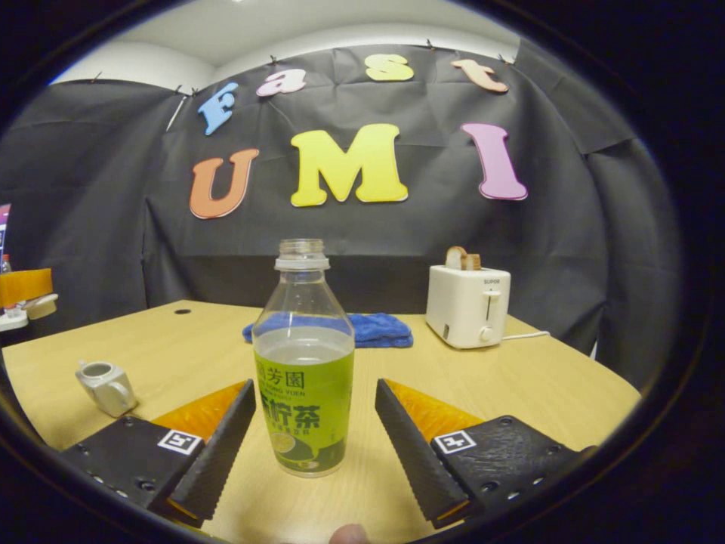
Tell me if the spot at pixel column 192, row 394 is beyond 10 centimeters from the camera. (Y/N)
Y
hey which is further back, the spot at pixel column 306, row 190 or the spot at pixel column 193, row 370
The spot at pixel column 306, row 190
How far does the spot at pixel column 509, row 339 lie from the point of view of this shot?
45.3 centimeters
What is the depth value of the spot at pixel column 474, row 137?
59.3 centimeters
camera to the spot at pixel column 346, row 394 distance pls
13.0 centimeters
What is the true 3D distance from the spot at pixel column 131, row 353 to the spot at pixel column 306, row 190?
69.8 centimeters
If you stretched a string from the spot at pixel column 474, row 137 straight to the spot at pixel column 509, row 339, how long would it be?
65.0 centimeters
So how far away from us is the spot at pixel column 131, row 353 in this picture?
27.1 centimeters
